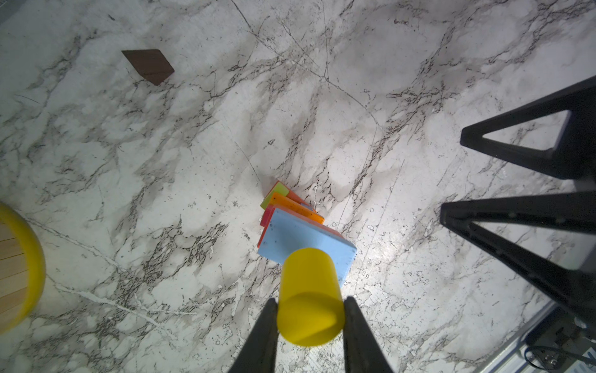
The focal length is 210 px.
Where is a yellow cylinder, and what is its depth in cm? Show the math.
Location: (311, 316)
Edge pixels: (279, 297), (341, 297)
Size in pixels = 341 - 279 = 62 px
Actual size ≈ 2.7 cm
Distance = focal length · actual size / size in pixels = 210 · 2.7 / 62 = 9.1 cm
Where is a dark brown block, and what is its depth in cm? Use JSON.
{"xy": [147, 61], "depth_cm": 22.8}
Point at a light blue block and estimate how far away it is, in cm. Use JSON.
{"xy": [290, 235], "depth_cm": 13.3}
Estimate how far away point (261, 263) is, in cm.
26.9
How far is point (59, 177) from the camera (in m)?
0.245
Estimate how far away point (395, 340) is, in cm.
29.0
